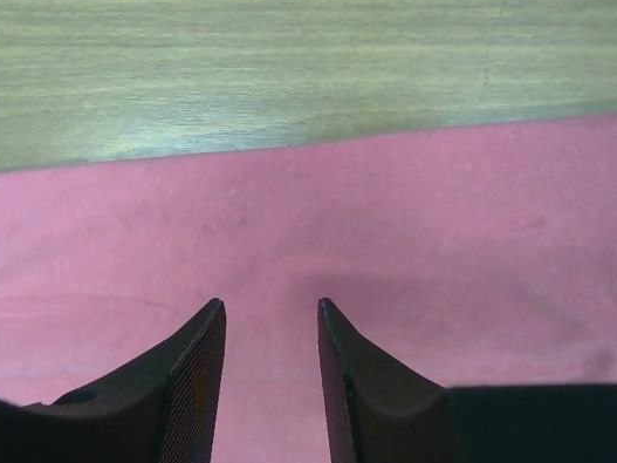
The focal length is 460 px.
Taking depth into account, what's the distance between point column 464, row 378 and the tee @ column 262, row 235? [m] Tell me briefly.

About 0.104m.

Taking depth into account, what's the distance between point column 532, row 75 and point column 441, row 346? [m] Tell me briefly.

About 0.109m.

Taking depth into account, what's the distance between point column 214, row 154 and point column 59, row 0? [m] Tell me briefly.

About 0.100m.

